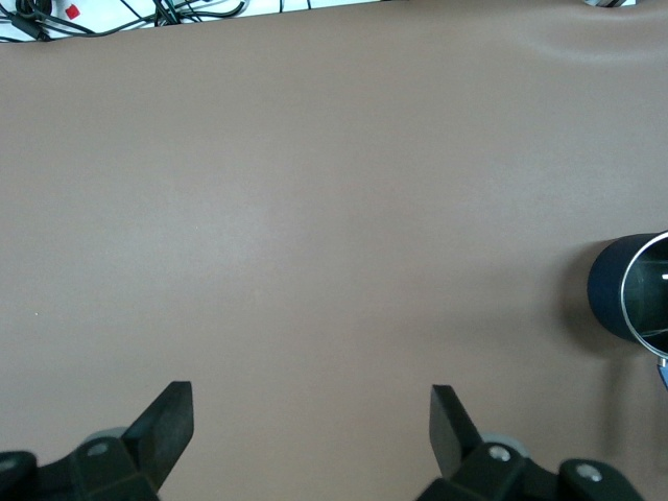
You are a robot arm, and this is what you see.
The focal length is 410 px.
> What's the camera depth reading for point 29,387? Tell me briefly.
Looks like 24.9 in.
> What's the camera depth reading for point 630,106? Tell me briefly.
Looks like 23.5 in.
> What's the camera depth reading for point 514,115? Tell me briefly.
Looks like 23.8 in.
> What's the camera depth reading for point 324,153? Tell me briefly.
Looks like 24.2 in.
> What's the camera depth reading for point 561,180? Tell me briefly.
Looks like 23.7 in.
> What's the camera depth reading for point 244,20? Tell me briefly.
Looks like 24.3 in.
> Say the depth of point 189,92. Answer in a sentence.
That's 24.4 in.
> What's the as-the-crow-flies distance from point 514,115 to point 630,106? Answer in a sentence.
I get 6.8 in.
